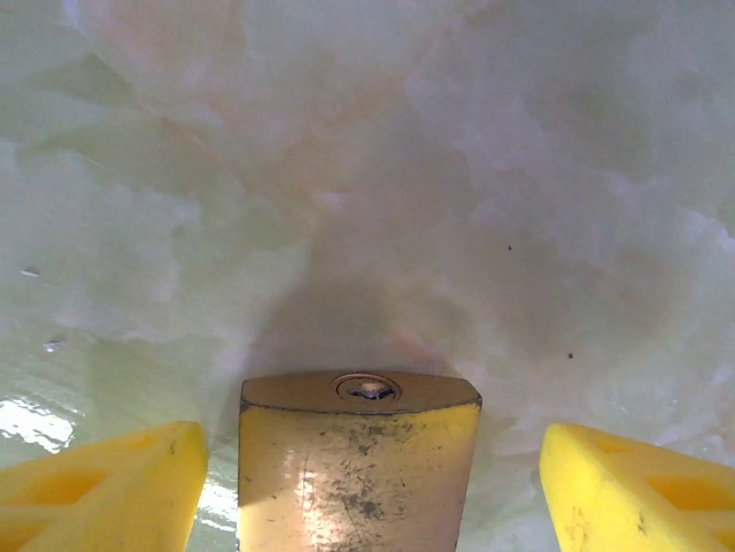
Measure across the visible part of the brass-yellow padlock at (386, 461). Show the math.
True span ≈ 4.2 cm
Opposite edges: (239, 461), (471, 461)
Span in pixels = 471 - 239 = 232 px
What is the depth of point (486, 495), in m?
0.116
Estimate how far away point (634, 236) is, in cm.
10.5
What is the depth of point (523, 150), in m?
0.094
